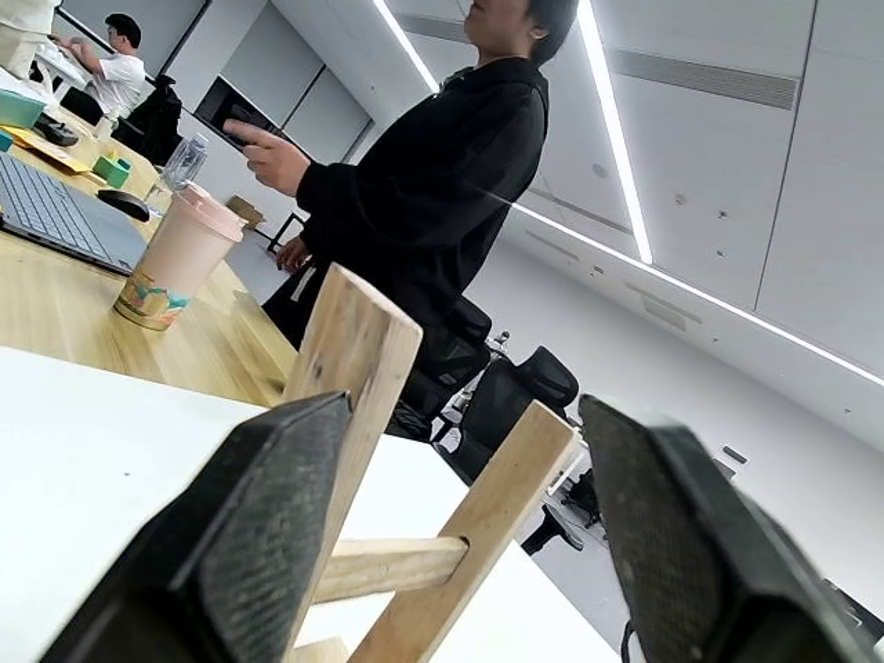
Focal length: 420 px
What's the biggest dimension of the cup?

19.0 centimetres

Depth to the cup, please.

54.1 centimetres

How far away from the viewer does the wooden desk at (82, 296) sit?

51.6 centimetres

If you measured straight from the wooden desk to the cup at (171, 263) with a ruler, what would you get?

10.9 centimetres

